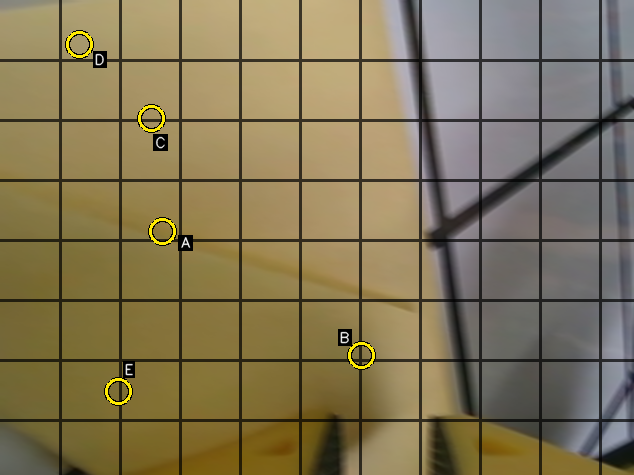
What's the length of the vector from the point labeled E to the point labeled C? They're about 3 cm apart.
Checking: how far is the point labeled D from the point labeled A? I'd say 2 cm.
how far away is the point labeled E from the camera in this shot Estimated at 8 cm.
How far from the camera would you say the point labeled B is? The depth is 10 cm.
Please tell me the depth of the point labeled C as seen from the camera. Depth: 8 cm.
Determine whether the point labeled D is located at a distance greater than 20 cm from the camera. No.
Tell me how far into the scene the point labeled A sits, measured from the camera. Roughly 8 cm.
